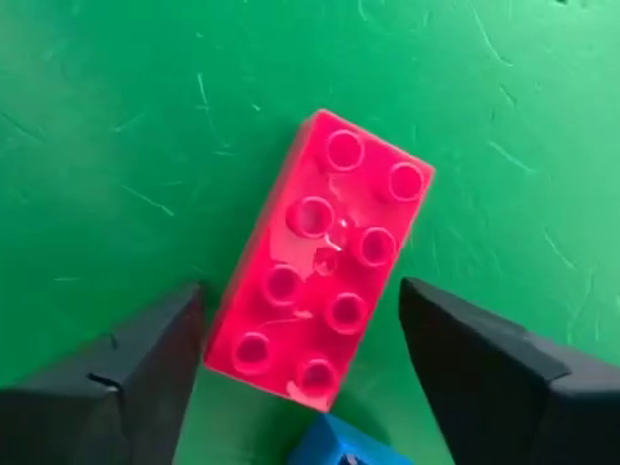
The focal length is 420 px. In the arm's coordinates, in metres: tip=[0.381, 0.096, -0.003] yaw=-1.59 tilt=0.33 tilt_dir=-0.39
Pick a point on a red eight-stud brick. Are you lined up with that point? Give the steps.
Red eight-stud brick: at (322, 258)
Going straight down, the gripper lands at: (313, 302)
Gap right in the picture: about -0.002 m
Gap up in the picture: about 0.014 m
Picture right, in the arm's axes = (cos(yaw), sin(yaw)) = (cos(-1.59), sin(-1.59)) = (-0.019, -1.000)
Picture up, in the arm's axes = (-sin(yaw), cos(yaw)) = (1.000, -0.019)
Move = gap right * picture right + gap up * picture up = -0.002 * (-0.019, -1.000) + 0.014 * (1.000, -0.019) = (0.014, 0.002) m
Target = tip + move = (0.381, 0.096) + (0.014, 0.002) = (0.395, 0.098) m
Distance to move = sqrt(0.014^2 + 0.002^2) = 0.014 m
Lined up (within 0.02 m)? 0.014 < 0.02, so yes
